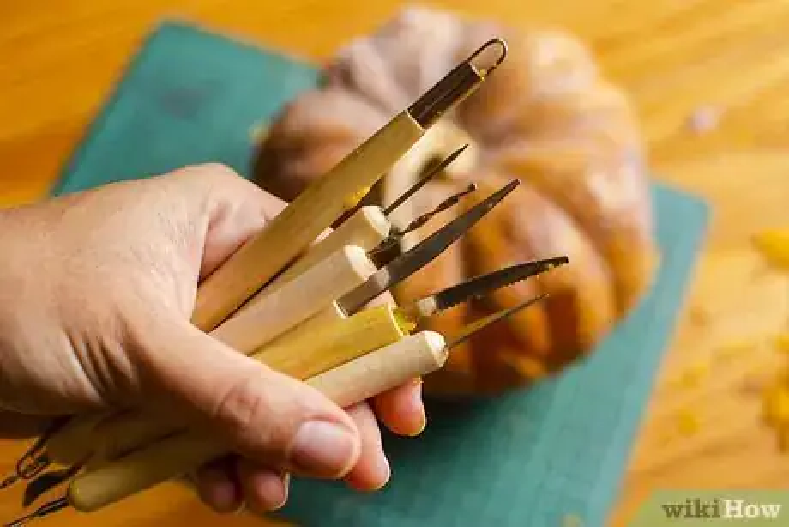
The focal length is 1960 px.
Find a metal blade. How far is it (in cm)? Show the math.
Pixel: (421, 253)
Endpoints: (343, 309), (518, 182)
Span in the image = √((518 − 343)² + (309 − 182)²) = 216 px
Physical span ≈ 6.0 cm
Depth = focal length × physical span / span in the image = 1960 × 6.0 / 216 = 54.4 cm
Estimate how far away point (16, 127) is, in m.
0.812
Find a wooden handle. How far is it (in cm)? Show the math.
Pixel: (206, 448)
Endpoints: (69, 500), (443, 342)
Span in the image = √((443 − 69)² + (500 − 342)²) = 406 px
Physical span ≈ 11.4 cm
Depth = focal length × physical span / span in the image = 1960 × 11.4 / 406 = 55.0 cm
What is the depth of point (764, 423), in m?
0.747
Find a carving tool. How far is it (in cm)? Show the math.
Pixel: (330, 349)
Endpoints: (76, 448), (563, 256)
Span in the image = √((563 − 76)² + (448 − 256)²) = 523 px
Physical span ≈ 14.5 cm
Depth = focal length × physical span / span in the image = 1960 × 14.5 / 523 = 54.3 cm
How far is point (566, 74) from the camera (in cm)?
74.5
